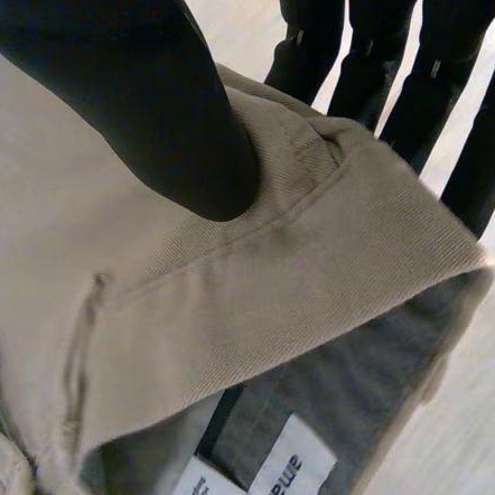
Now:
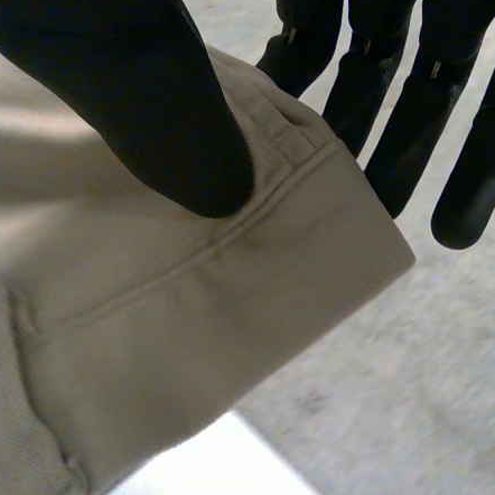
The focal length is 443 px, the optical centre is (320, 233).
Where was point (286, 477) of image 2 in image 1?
out of view
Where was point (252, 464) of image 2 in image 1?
out of view
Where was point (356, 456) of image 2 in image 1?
out of view
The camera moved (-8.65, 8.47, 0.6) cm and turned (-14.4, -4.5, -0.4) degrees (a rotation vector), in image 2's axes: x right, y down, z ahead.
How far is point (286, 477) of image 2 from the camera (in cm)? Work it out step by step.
Match in image 1: out of view, so can't triangulate
Depth by eye ≈ 47.2 cm
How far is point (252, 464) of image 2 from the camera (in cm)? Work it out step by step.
Match in image 1: out of view, so can't triangulate
Depth by eye ≈ 44.8 cm
